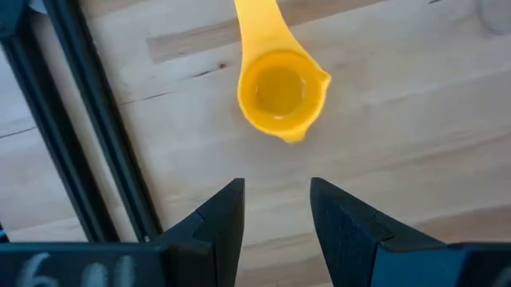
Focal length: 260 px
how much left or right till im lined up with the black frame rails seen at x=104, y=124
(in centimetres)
Left by 15.8 centimetres.
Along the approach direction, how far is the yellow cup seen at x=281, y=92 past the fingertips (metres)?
About 0.156 metres.
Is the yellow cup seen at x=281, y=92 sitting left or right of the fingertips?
Right.
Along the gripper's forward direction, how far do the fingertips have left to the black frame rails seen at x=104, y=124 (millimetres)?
About 143 millimetres.
